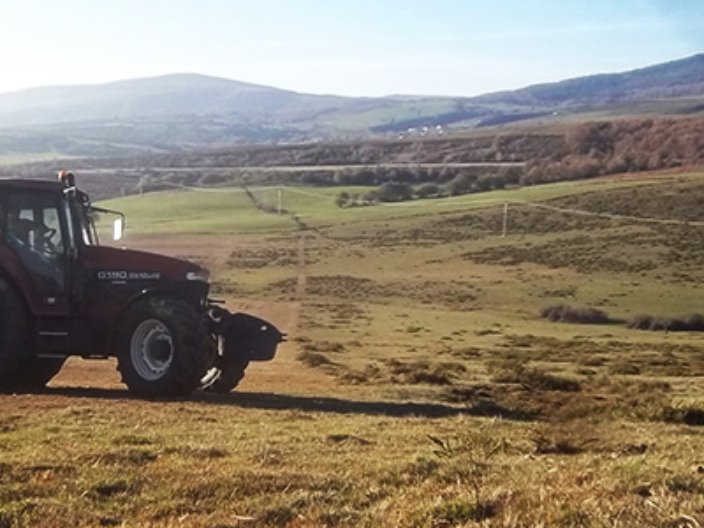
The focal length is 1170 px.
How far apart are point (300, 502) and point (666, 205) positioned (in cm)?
4980

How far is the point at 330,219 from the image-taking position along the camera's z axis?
6438 centimetres

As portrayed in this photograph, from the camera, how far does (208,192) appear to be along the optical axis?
73.7m

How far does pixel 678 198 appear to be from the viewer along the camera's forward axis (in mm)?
55133

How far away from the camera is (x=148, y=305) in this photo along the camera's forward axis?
14.8 m

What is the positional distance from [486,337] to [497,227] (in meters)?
25.0

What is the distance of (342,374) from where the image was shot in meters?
20.5

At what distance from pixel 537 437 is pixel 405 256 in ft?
135

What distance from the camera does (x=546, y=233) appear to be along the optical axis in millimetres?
54017

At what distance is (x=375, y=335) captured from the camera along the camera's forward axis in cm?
3171

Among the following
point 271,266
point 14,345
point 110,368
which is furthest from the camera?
point 271,266

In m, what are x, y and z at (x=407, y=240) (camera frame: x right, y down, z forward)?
(2.61, -1.12, 55.84)

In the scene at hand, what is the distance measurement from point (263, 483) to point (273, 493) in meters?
0.30

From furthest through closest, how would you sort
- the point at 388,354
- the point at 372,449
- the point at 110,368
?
the point at 388,354 → the point at 110,368 → the point at 372,449

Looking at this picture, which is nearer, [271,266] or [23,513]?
[23,513]

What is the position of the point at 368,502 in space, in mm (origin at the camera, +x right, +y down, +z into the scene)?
(106, 1532, 7560)

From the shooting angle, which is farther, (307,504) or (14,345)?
(14,345)

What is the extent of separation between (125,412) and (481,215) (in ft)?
153

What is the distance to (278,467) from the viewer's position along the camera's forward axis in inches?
349

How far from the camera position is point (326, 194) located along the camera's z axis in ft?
247

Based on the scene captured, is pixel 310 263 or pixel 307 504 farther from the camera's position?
pixel 310 263

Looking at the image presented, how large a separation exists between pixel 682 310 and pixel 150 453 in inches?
1233

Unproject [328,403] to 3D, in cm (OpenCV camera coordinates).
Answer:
(-31, 181, 1516)
